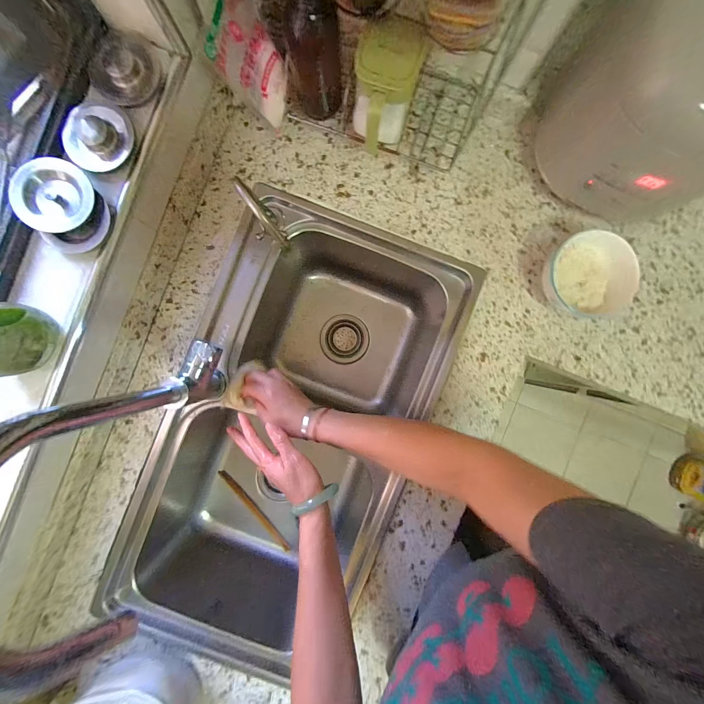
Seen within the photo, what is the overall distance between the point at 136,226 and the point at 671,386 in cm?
85.3

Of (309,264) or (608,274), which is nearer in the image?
(608,274)

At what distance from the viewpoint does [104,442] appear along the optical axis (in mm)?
482

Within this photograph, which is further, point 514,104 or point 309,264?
point 309,264

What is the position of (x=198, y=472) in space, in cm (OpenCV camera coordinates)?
(-33.3, 26.1, 65.8)

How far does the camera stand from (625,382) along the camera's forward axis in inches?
19.61

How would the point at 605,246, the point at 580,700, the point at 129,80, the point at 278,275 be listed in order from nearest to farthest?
the point at 580,700 → the point at 129,80 → the point at 605,246 → the point at 278,275

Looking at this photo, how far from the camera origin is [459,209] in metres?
0.493

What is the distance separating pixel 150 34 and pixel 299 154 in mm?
210

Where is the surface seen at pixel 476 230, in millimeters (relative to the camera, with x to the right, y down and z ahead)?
(202, -197, 493)

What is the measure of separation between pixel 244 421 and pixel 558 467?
4.516ft

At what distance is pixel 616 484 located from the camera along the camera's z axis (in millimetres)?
1276

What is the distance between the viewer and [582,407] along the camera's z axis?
1.269 meters

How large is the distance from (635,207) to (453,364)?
323 millimetres

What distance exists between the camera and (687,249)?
19.51 inches

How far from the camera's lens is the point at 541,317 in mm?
495

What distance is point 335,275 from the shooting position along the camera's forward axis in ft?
2.198

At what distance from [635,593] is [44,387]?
59.0cm

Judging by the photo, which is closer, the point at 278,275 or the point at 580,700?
the point at 580,700

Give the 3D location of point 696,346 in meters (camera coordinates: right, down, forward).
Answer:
(0.566, -0.008, 0.499)

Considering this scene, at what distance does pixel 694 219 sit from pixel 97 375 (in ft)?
3.158

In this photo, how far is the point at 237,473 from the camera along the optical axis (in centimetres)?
69.8

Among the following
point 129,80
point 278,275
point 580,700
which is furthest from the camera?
point 278,275
